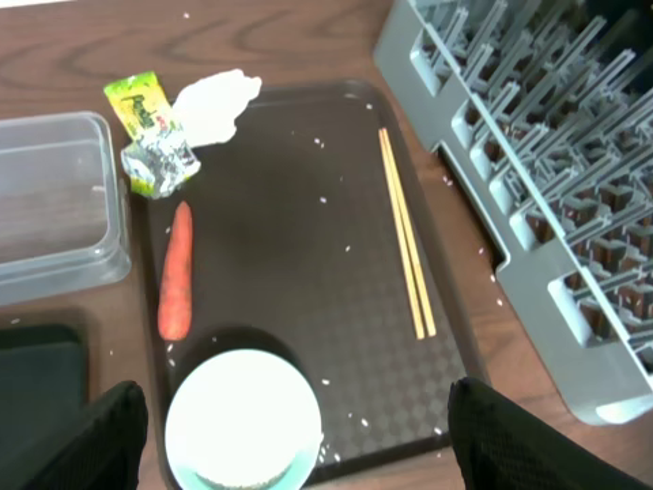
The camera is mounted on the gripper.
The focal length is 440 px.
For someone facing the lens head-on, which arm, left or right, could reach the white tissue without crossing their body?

right

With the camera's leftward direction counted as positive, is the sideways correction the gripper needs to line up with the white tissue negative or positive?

positive

